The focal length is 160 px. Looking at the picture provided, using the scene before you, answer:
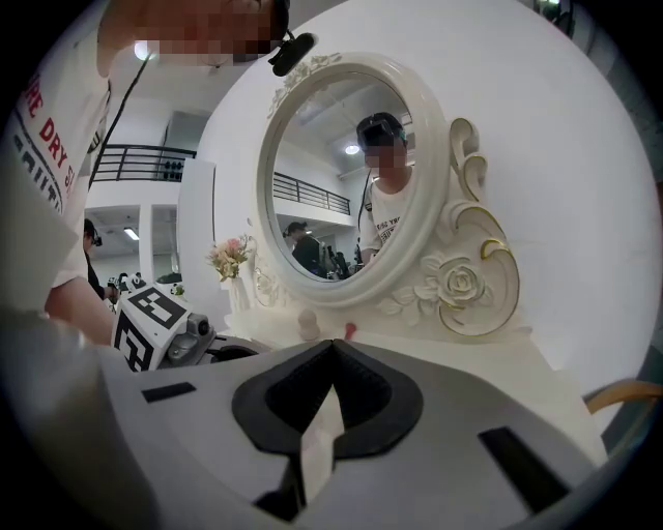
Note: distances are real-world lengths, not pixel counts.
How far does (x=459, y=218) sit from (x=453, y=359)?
0.668 ft

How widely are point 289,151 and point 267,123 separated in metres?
0.147

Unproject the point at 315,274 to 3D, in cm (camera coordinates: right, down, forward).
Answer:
(-4.3, 3.0, 38.8)

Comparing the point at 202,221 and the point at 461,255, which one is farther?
the point at 202,221

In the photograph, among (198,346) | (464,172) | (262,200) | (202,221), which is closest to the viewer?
(198,346)

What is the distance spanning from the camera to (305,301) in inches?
14.44

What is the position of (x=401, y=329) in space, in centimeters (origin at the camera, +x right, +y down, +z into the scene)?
(11.6, 11.3, 23.9)

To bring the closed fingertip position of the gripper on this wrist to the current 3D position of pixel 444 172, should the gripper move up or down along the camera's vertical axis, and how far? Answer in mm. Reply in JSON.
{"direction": "up", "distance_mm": 176}

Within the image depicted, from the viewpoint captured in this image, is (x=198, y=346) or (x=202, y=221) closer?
(x=198, y=346)

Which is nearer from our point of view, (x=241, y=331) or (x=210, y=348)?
(x=210, y=348)

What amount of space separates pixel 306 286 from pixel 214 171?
1386 mm

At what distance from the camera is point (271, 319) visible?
1.376ft

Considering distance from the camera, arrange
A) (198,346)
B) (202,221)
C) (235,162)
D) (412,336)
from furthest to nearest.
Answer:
(202,221)
(235,162)
(412,336)
(198,346)

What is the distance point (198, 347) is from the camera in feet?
0.408

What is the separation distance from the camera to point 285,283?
40.4cm

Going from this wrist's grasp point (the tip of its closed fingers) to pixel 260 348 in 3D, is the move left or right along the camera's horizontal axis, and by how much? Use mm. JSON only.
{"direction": "left", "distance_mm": 90}

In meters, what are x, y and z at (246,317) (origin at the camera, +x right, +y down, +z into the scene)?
(-0.279, 0.176, 0.452)

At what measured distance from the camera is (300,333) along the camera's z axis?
0.288 metres

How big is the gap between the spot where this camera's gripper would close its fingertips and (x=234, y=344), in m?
0.141

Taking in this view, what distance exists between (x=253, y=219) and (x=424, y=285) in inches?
20.08

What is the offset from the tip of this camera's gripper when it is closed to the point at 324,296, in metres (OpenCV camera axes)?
(-0.009, 0.017, 0.211)

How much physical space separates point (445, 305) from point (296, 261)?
1.181ft

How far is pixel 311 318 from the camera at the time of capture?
11.16 inches

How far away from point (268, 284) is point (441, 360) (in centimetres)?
47.2

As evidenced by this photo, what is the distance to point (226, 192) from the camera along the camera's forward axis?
774 millimetres

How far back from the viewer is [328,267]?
1.198ft

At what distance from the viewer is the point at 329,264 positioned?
14.29 inches
